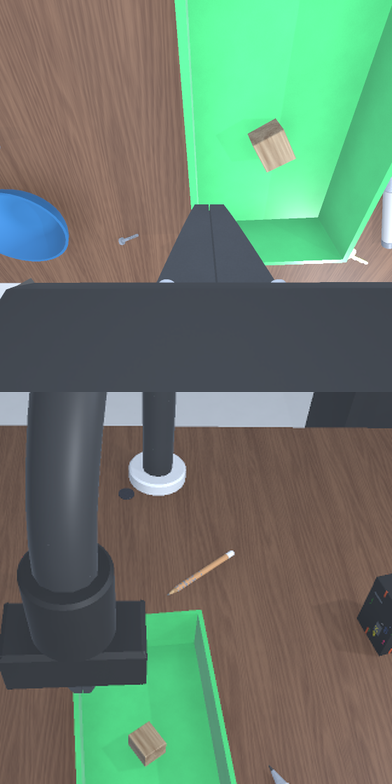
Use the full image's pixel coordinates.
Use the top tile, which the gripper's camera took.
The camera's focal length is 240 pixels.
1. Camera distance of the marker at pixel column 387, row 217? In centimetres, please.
~28.5 cm
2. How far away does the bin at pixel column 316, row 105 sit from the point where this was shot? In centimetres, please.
~21.4 cm
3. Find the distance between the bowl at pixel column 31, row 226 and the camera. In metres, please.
~0.301 m
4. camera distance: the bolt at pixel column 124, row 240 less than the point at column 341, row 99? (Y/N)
N
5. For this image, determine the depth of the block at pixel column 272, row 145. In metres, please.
~0.208 m
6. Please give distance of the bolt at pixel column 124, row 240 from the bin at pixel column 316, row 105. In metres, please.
~0.260 m
